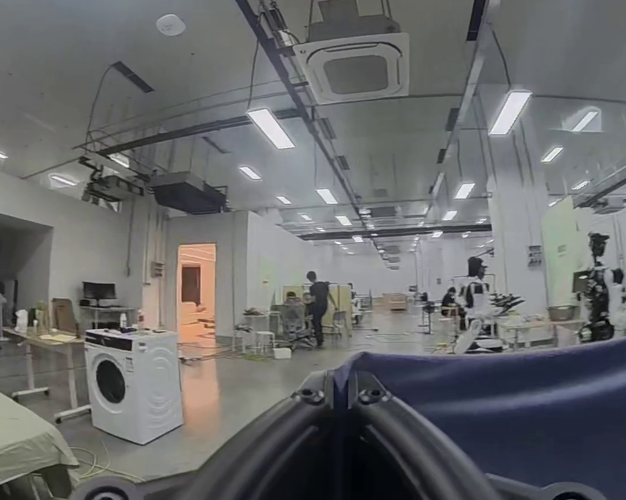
Which is the far one, point [442, 139] or point [350, 25]?
Answer:
I'd go with point [442, 139].
What's the depth of point [451, 32] in this frame?
Answer:
The depth is 4.31 metres.
How much distance separates the camera from point [166, 199]?
Answer:
I'd estimate 6.82 metres.
Could you check which is nearer to the camera, point [520, 64] or point [166, 7]?
Answer:
Pretty sure it's point [166, 7].
please estimate depth for point [598, 62]
Answer:
I'd estimate 4.08 metres.
